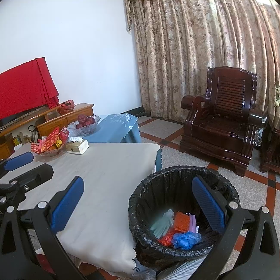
Q1. how far is the pale green glove near (162, 220) from the blue crumpled bag near (185, 239) in real life
Say it as you would aloud.
A1. Twelve centimetres.

Q2. The pale green glove near (162, 220) is how far from the camera? Say it as you would aloud.
A2. Forty-four centimetres.

Q3. Pick the nearer of the blue crumpled bag near (185, 239) and point (137, 92).
A3. The blue crumpled bag near (185, 239).

Q4. the depth at the black liner near (183, 176)? Say it as you would aloud.
A4. Forty-six centimetres.

Q5. How far into the scene is point (131, 73), counting from the camera? Say it as you would aloud.
A5. Two hundred forty-eight centimetres.

